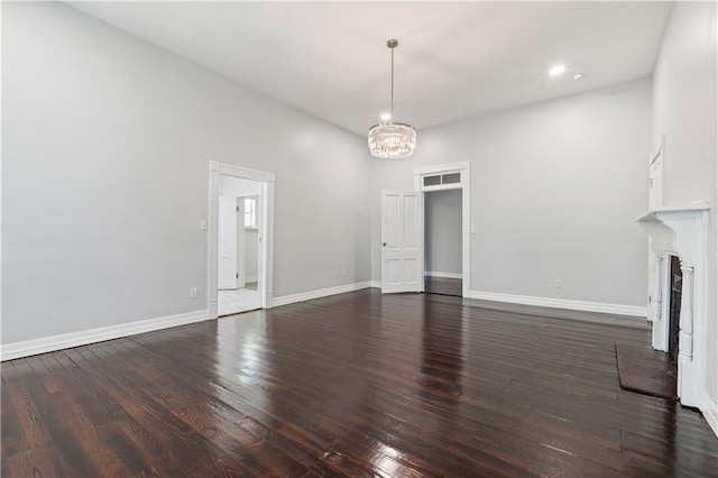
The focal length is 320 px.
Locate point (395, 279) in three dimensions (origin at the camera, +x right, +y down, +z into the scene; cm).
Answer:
(73, 82, 638)

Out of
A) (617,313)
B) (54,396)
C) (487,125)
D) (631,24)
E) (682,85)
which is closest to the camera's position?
(54,396)

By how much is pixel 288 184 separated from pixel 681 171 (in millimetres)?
4777

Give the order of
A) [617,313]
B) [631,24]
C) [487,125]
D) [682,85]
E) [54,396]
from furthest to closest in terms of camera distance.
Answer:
[487,125] → [617,313] → [631,24] → [682,85] → [54,396]

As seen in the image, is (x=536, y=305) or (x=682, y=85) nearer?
(x=682, y=85)

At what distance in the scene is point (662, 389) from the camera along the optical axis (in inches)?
89.8

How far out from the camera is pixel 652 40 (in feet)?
11.8

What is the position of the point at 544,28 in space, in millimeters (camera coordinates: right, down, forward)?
(1967, -2228, 3385)

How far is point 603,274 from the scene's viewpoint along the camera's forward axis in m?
4.70

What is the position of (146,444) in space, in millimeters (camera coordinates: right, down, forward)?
(-1125, 1090, 1691)

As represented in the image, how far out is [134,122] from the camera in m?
3.60

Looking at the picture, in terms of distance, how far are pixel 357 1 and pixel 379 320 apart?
3.57m

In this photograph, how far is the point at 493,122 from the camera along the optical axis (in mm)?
5648

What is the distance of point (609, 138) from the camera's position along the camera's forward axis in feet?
15.3

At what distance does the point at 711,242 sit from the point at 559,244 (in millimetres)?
3240

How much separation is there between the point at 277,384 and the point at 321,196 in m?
4.08

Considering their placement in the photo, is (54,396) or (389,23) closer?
(54,396)

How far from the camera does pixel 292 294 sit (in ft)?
17.9

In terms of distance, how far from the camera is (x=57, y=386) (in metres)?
2.36

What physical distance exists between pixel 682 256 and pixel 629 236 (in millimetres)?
2855

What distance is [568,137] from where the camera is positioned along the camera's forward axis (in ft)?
16.3

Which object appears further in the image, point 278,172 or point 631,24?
point 278,172

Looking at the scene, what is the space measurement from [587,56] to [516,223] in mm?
2482
